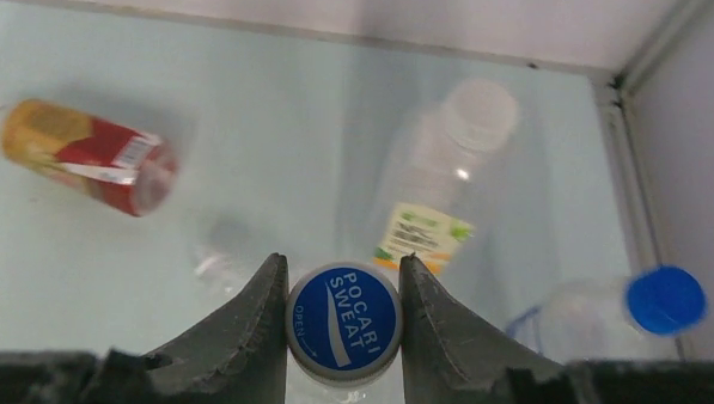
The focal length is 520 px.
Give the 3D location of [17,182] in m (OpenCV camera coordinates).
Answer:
(-0.318, -0.019, 0.473)

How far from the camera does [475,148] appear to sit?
0.943ft

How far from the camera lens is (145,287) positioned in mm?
441

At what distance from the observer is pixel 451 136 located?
290mm

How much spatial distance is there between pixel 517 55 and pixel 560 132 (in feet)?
0.406

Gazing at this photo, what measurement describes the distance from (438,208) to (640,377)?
28.9 centimetres

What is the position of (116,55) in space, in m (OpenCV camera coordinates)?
(-0.266, -0.162, 0.562)

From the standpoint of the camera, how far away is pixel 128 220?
469mm

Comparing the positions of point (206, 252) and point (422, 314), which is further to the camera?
point (206, 252)

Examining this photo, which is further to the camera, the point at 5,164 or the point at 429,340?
the point at 5,164

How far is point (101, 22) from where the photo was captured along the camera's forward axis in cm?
58.3

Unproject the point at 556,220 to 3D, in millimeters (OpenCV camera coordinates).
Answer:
(204, 19, 530)

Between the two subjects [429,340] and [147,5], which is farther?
[147,5]

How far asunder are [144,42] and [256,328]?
1.869 ft

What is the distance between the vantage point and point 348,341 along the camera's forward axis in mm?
114

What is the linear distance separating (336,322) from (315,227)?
375 millimetres

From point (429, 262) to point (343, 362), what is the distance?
0.901 ft

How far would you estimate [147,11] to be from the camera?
1.988 feet

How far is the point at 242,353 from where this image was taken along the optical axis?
81 mm

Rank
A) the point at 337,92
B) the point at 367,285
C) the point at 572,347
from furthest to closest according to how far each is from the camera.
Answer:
the point at 337,92, the point at 572,347, the point at 367,285

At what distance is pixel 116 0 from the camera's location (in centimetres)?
60.1

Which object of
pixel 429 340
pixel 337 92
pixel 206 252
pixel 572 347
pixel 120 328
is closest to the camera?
pixel 429 340

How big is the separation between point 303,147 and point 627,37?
41.5 cm
